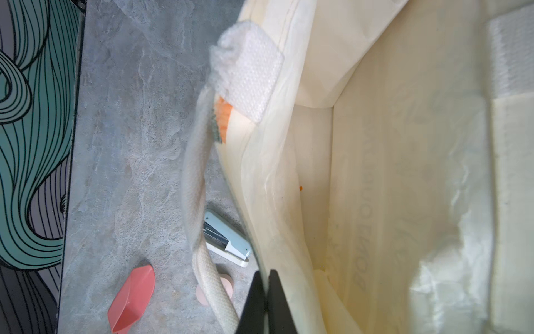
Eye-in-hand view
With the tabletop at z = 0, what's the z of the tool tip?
248 millimetres
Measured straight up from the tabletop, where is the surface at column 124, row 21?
0 millimetres
